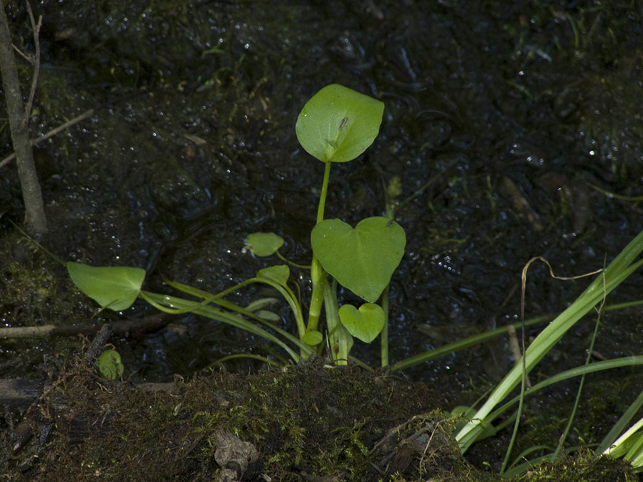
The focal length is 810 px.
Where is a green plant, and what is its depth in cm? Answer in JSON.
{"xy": [331, 251], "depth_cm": 50.8}
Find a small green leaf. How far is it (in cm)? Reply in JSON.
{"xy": [360, 252], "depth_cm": 50.9}
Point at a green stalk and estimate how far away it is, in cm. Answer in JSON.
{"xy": [316, 264], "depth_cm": 55.7}
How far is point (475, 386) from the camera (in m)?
0.608
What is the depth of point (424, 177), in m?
0.698
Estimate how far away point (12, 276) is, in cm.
60.1
